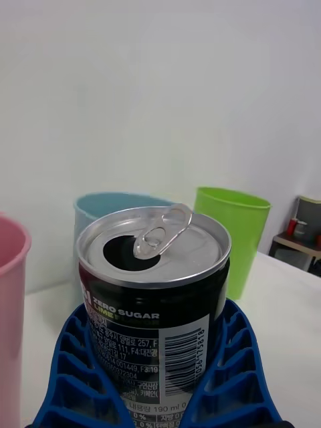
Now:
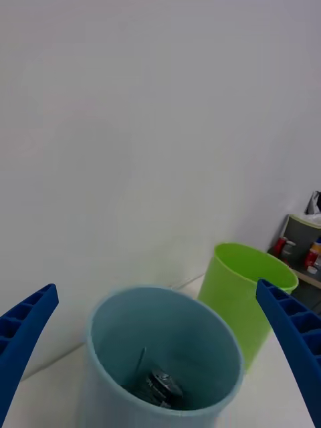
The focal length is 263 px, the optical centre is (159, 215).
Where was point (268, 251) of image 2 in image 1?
[280, 232]
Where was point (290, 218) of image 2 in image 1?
[301, 200]
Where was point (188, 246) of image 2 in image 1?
[185, 201]
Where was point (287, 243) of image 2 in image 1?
[298, 223]
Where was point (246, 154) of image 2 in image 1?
[235, 119]
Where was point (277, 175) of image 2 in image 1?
[276, 148]
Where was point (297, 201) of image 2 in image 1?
[307, 183]
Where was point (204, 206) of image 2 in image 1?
[197, 163]
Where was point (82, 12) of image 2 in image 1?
out of view
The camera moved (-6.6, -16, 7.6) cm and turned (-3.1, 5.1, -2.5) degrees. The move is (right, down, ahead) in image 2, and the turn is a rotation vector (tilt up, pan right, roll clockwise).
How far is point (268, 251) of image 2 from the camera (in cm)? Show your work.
Match in image 1: (280, 232)
Lens distortion: small
Corrected for the turn = (280, 232) rotated by (3.1, -5.1, 2.5) degrees = (252, 222)
Parallax in y = 222 - 251 = -29 px
Pixels from centre = 222 - 215 = 7 px
Depth = (focal length · move down - pixels from centre · move ahead) / parallax = (263 · (-16) - 7 · 7.6) / (-29) = (-4208 - 53.2) / (-29) = -4261.2 / (-29) = 146.9 cm
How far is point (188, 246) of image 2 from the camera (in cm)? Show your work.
Match in image 1: (185, 201)
Lens distortion: small
Corrected for the turn = (185, 201) rotated by (3.1, -5.1, 2.5) degrees = (162, 187)
Parallax in y = 187 - 246 = -59 px
Pixels from centre = 187 - 215 = -28 px
Depth = (focal length · move down - pixels from centre · move ahead) / parallax = (263 · (-16) - (-28) · 7.6) / (-59) = (-4208 - (-212.8)) / (-59) = -3995.2 / (-59) = 67.7 cm
